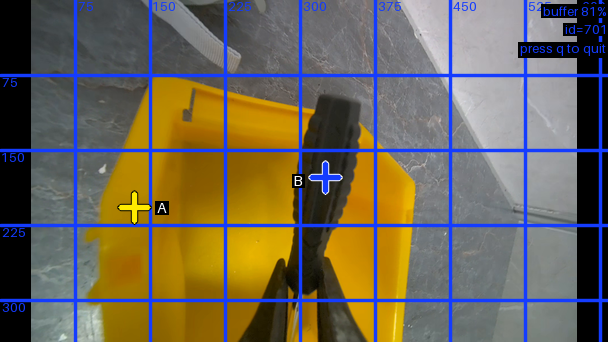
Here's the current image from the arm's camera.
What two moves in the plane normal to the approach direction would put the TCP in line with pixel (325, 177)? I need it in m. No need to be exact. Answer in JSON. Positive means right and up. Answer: {"right_m": 0.01, "up_m": 0.05}
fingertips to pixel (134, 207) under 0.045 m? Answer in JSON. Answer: {"result": false}
